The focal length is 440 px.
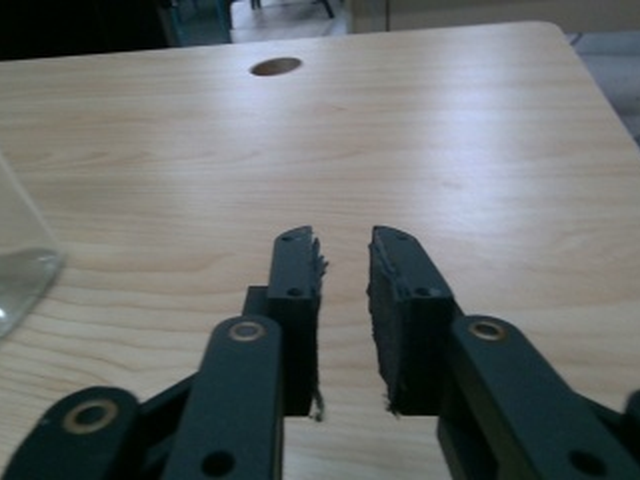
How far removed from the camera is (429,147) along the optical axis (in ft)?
0.841

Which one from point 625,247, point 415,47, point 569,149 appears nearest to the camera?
point 625,247

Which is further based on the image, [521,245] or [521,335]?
[521,245]

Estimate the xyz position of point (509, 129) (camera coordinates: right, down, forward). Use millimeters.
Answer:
(112, -66, 261)

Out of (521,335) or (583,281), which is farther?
(583,281)

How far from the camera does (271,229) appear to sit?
0.706 ft

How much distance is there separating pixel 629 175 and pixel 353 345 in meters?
0.164

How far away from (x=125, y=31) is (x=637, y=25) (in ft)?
4.788

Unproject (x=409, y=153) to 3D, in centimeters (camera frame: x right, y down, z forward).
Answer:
(5.1, -5.1, 25.4)

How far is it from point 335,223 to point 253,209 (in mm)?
48

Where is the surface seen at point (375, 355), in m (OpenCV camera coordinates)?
(0.019, 0.040, 0.153)

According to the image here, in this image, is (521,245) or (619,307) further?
(521,245)

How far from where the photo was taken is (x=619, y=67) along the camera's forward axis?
187.4 cm

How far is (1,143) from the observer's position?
35.2cm

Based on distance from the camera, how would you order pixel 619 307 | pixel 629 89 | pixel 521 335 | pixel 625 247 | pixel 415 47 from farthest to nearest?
1. pixel 629 89
2. pixel 415 47
3. pixel 625 247
4. pixel 619 307
5. pixel 521 335

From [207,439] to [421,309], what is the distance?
4.2 cm

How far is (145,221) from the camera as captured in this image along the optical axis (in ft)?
0.773

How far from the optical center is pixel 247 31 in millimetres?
3254

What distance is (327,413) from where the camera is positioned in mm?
138

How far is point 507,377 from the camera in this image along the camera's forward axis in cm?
6.1

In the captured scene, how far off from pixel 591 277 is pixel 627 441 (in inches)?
5.03

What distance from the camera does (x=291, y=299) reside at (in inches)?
2.99

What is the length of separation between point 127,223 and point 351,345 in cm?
14.9
